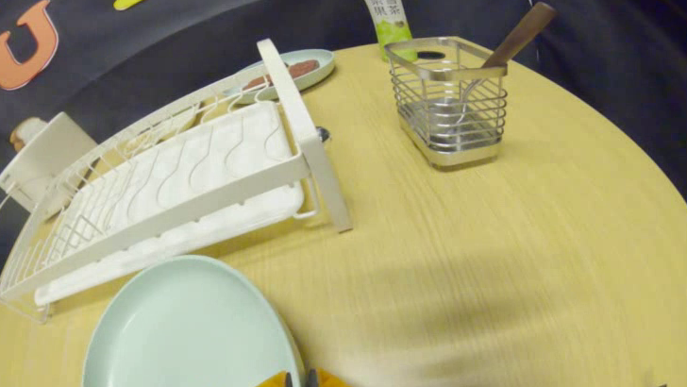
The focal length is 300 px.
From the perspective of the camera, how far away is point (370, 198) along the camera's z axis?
0.241 metres

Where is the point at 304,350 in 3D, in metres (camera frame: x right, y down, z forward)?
(-0.020, 0.101, 0.150)

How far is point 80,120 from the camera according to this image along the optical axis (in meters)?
0.583

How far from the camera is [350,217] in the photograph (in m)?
0.228

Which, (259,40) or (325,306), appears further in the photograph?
(259,40)

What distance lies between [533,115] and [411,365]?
1.121ft

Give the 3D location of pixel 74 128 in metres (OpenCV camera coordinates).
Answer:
(-0.554, -0.207, 0.445)

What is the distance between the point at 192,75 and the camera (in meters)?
0.622

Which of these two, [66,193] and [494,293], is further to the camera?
[66,193]

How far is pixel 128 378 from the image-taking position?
14.3cm

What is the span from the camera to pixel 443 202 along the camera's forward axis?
22.5cm

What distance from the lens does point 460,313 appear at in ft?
0.499

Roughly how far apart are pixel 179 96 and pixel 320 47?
1.202ft

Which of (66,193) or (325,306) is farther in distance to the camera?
(66,193)

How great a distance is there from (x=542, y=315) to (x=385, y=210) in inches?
5.53

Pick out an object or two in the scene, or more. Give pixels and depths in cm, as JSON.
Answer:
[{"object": "table", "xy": [492, 284], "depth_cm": 16.3}, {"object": "plate", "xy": [180, 355], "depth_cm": 15.4}]

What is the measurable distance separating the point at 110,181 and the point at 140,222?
0.314 m

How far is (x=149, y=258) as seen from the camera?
0.707 feet
